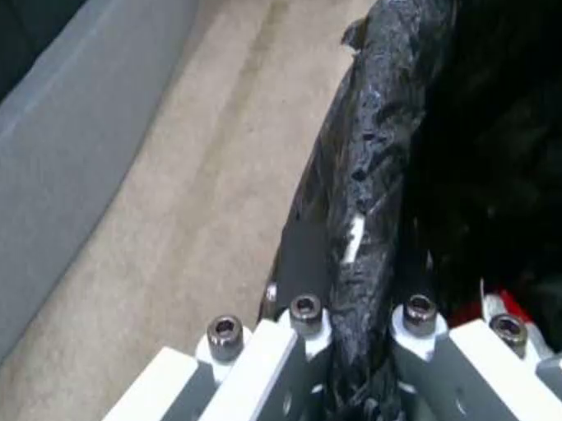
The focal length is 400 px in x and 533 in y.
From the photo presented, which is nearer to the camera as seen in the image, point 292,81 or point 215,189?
point 215,189

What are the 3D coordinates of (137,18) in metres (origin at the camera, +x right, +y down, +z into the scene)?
(-0.245, -0.248, 0.705)

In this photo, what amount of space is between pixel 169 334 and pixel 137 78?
359 mm

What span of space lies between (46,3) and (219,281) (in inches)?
14.12

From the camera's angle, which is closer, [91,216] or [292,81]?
[91,216]

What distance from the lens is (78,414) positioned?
481mm

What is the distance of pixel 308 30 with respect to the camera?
855 millimetres

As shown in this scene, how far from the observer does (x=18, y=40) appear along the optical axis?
1.687 ft

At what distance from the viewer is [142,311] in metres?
0.544

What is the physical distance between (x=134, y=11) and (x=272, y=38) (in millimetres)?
282

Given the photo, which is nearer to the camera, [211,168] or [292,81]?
[211,168]

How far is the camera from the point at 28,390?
51.0cm

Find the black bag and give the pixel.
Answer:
(375, 178)

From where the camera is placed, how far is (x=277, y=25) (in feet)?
2.901

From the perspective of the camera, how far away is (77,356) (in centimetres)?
52.4

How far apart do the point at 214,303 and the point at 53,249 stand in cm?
23.7

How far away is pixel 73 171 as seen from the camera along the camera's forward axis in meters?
0.588

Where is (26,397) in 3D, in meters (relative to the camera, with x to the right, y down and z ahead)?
(-0.307, 0.170, 0.505)
